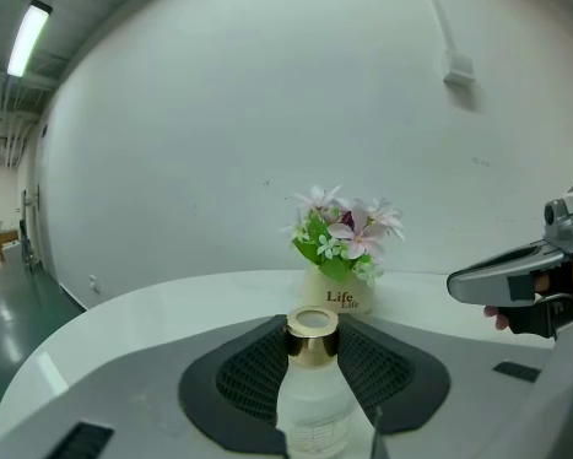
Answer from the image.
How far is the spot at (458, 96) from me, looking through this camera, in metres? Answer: 0.301 metres
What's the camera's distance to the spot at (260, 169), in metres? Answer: 0.475 metres
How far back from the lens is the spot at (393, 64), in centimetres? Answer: 33.7 centimetres
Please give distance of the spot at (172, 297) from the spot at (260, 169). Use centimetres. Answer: 35.4 centimetres
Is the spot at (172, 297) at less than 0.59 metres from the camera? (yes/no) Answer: yes
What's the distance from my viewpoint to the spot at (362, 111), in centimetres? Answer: 38.4 centimetres
